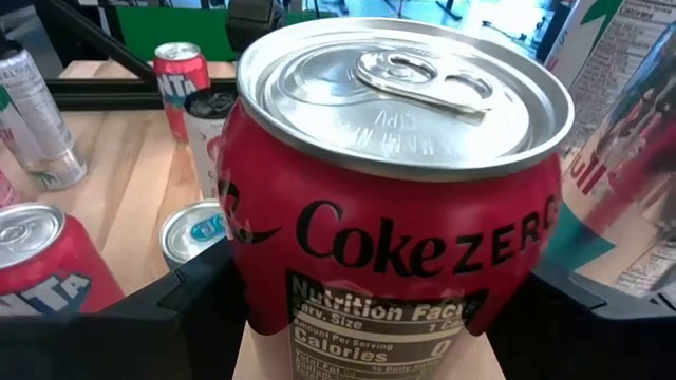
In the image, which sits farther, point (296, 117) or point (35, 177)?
point (35, 177)

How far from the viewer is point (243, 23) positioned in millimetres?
479

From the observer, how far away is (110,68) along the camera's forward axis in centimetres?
64.3

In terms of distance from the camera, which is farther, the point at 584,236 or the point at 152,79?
the point at 152,79

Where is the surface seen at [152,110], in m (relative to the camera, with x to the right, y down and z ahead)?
(-0.298, -0.124, 0.553)

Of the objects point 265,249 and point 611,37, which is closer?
point 265,249

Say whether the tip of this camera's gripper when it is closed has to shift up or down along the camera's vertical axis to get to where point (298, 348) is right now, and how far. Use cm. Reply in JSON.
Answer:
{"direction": "down", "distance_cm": 1.8}

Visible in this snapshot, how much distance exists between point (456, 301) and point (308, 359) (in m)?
0.037

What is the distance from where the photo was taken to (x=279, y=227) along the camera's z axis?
61mm

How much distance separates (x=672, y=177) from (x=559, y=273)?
0.216ft

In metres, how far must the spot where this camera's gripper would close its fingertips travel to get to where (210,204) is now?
0.149

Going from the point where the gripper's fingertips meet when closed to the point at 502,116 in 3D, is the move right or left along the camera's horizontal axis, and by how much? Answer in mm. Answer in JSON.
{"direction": "right", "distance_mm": 21}

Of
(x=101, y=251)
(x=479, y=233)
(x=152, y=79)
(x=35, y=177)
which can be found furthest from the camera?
(x=152, y=79)

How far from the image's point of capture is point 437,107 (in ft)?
0.216

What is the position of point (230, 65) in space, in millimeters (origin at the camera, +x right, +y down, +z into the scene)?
(-216, -248, 702)

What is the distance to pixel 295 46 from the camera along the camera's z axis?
0.254 ft

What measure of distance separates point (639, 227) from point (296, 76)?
12.6 cm

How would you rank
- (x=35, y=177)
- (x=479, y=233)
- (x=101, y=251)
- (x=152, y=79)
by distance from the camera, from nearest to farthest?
1. (x=479, y=233)
2. (x=101, y=251)
3. (x=35, y=177)
4. (x=152, y=79)

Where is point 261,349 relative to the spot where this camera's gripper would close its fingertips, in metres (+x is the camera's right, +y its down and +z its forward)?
(-0.031, 0.026, -0.016)

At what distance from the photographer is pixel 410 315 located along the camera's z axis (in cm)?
6.3

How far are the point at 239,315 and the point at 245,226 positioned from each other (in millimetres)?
32

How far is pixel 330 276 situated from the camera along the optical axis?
6.1 cm

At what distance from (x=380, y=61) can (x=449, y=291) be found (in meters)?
0.049

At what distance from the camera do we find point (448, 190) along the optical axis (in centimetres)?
5.5

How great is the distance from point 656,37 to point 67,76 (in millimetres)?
781

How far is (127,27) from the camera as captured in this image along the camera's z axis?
1322 millimetres

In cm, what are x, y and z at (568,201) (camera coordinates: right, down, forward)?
(9.1, 0.6, 13.3)
